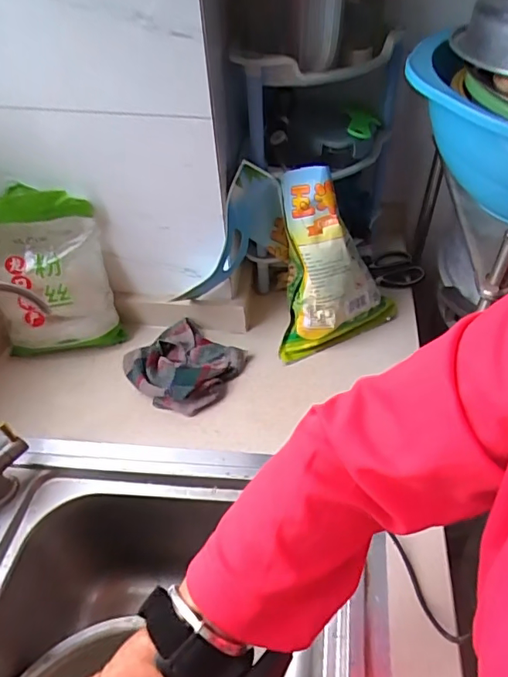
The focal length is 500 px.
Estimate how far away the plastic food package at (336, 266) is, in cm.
68.7
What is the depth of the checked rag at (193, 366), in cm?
66.9
